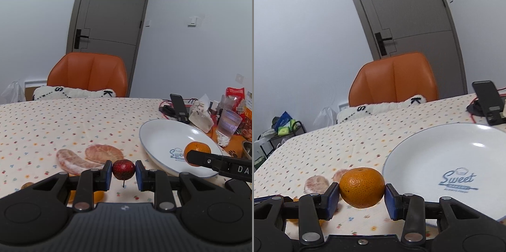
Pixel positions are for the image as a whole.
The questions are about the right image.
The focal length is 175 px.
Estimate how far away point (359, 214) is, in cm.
22.4
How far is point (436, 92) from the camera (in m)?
0.636
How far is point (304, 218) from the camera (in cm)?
6.9
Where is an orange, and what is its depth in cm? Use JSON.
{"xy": [362, 187], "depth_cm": 12.6}
